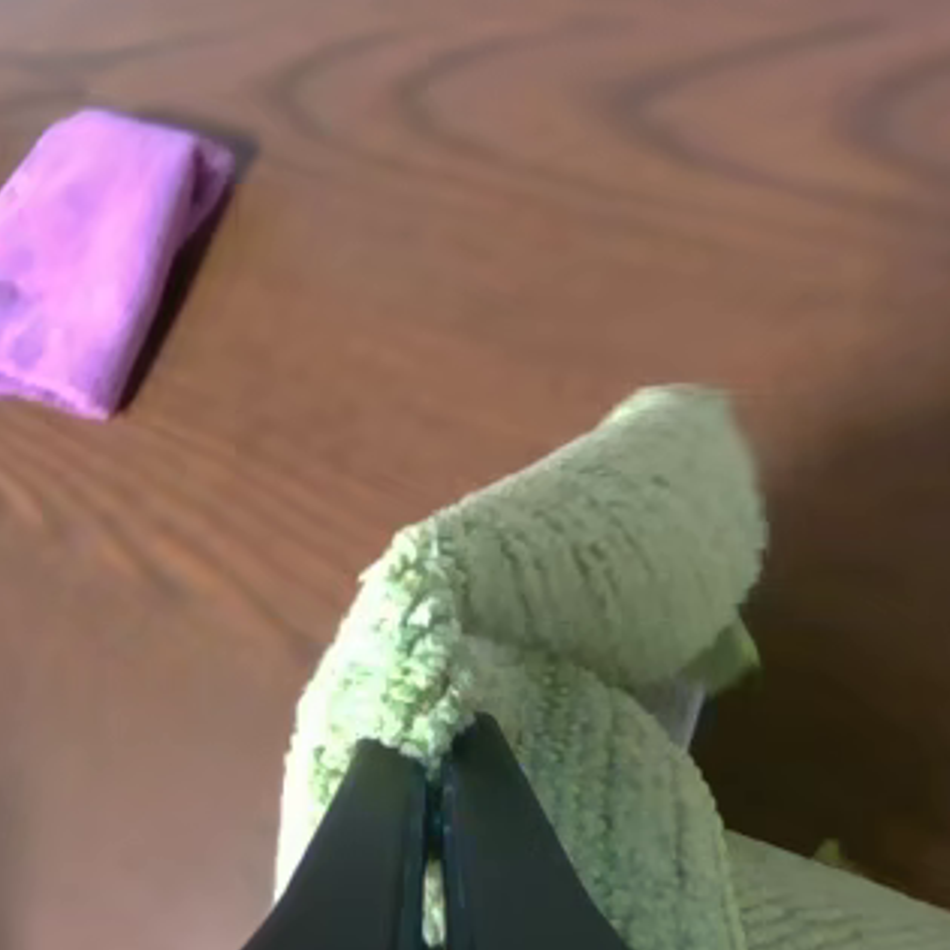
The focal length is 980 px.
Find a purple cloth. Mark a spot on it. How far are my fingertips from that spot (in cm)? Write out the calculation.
Where the fingertips would meet: at (417, 792), depth ≈ 9.5 cm
Purple cloth: at (43, 300), depth ≈ 47.2 cm
Forward = object depth - fingertip depth = 47.2 - 9.5 = 37.7 cm
Right of the fingertips ≈ -18.1 cm
Down from the fingertips ≈ -9.9 cm
Straight-line distance = sqrt(forward^2 + right^2 + down^2) = sqrt(37.7^2 + (-18.1)^2 + (-9.9)^2) = 43.0 cm
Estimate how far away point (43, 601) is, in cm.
44.3
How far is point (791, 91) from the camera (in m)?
0.34
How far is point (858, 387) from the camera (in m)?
0.29
